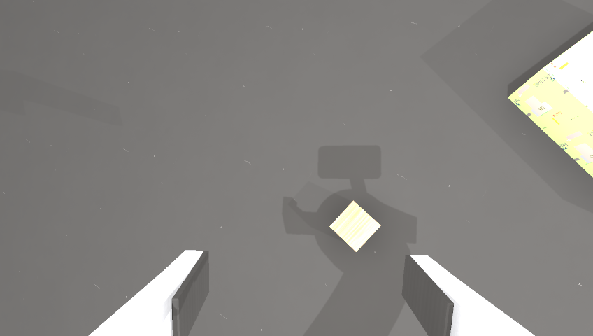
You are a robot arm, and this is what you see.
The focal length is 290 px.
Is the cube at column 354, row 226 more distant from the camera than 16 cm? yes
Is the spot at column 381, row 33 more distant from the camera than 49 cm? no
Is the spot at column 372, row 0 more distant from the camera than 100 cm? no
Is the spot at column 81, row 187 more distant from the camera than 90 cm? no
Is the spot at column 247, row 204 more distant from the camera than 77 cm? no
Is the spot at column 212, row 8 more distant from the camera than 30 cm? yes
